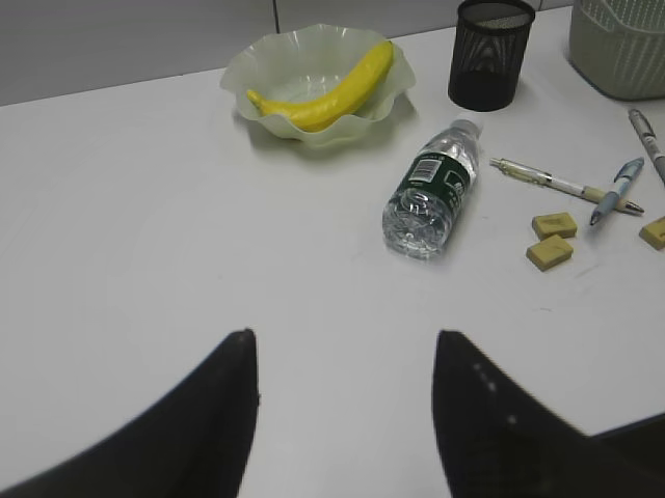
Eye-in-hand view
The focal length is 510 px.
camera to pixel (317, 280) distance pls
(Unit: cm) Digits only.

43.9

Pixel (647, 416) or pixel (468, 468): which one is nearer the camera?

pixel (468, 468)

How far apart are pixel (317, 280) and pixel (72, 482) in real space, point to point in cm? Digits only.

37.7

Depth of pixel (120, 24) from the viewer in cm? Digits only.

62.1

